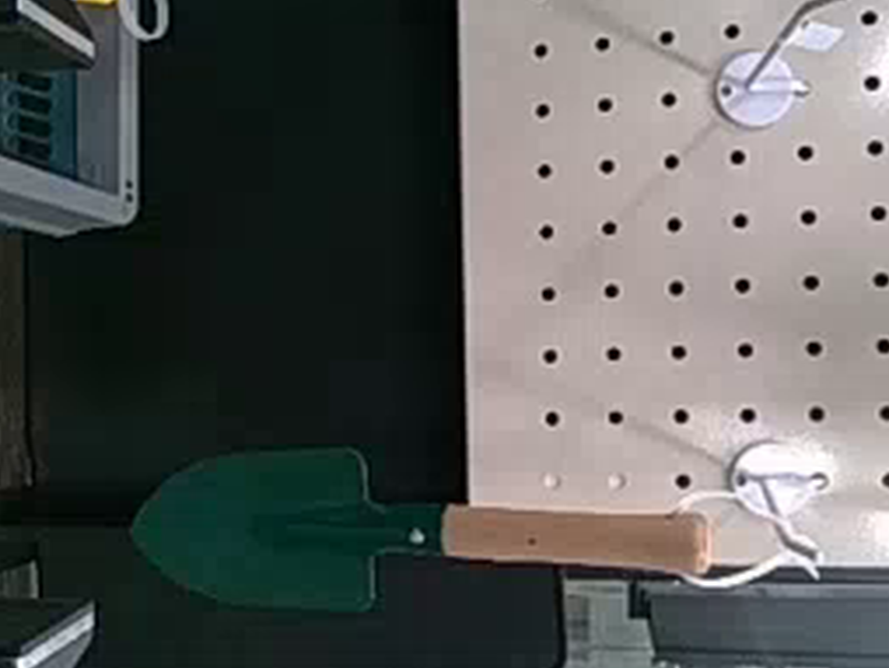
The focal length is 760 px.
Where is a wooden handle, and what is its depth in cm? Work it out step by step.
Pixel: (652, 543)
Edges: (445, 536), (707, 546)
Span in the image = √((707 − 445)² + (546 − 536)²) = 262 px
Physical span ≈ 8.7 cm
Distance = focal length × physical span / span in the image = 760 × 8.7 / 262 = 25.2 cm
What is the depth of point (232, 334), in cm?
40.8
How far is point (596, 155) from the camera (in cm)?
35.2
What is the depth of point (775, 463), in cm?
33.0
